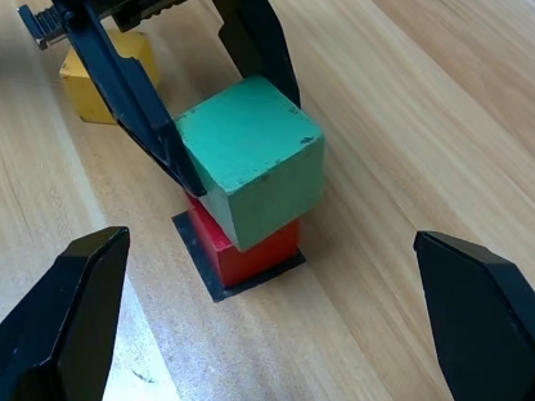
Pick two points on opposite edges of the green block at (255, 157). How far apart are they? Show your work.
Actual span ~ 5.7 cm
Edge pixels: (216, 95), (295, 218)
Span in the image = sqrt((295 - 216)**2 + (218 - 95)**2) = 146 px
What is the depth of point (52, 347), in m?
0.080
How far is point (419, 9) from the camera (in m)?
0.333
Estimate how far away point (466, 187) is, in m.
0.262
